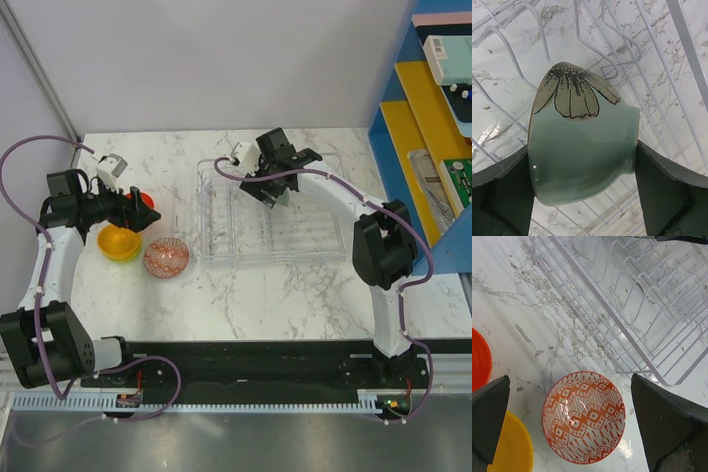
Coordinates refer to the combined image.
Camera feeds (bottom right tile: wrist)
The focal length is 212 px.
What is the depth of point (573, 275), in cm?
37.9
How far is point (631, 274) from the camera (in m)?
0.417
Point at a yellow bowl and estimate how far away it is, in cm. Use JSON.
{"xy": [512, 451], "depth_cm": 25.3}
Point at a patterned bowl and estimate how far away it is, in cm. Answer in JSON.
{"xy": [583, 416], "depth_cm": 32.1}
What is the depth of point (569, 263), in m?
0.381
